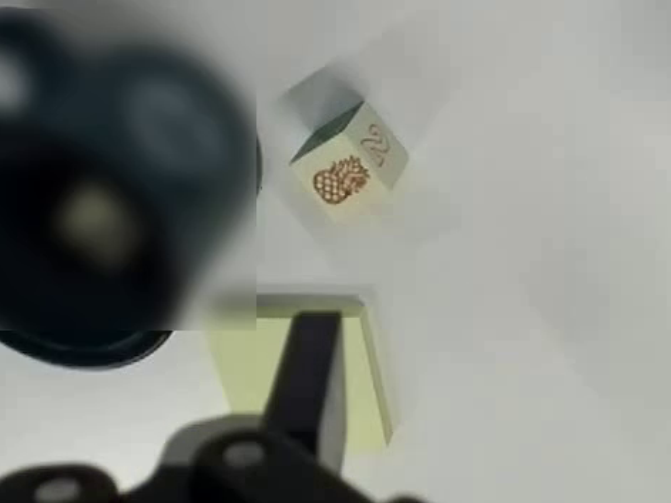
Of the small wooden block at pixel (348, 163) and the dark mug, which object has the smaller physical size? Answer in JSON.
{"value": "small wooden block"}

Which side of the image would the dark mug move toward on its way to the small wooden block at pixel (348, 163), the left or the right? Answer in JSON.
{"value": "right"}

